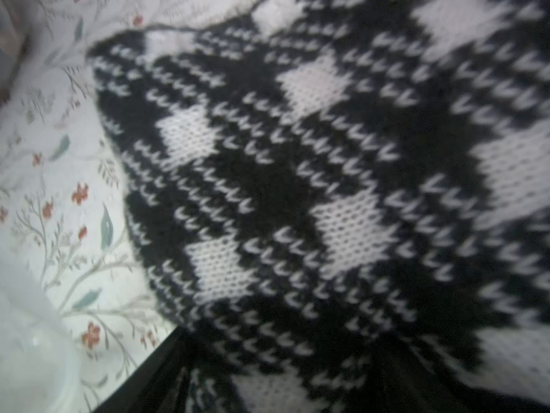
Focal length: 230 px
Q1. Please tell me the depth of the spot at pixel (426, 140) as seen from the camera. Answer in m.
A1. 0.063 metres.

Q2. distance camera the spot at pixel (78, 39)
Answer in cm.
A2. About 20.1 centimetres from the camera.

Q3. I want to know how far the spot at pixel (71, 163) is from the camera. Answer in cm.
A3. Approximately 17.9 centimetres.

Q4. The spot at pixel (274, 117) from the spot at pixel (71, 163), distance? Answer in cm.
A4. About 18.7 centimetres apart.

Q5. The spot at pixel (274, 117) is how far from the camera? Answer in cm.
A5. The spot at pixel (274, 117) sits about 7.3 centimetres away.

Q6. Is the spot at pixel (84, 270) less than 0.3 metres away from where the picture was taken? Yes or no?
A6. yes

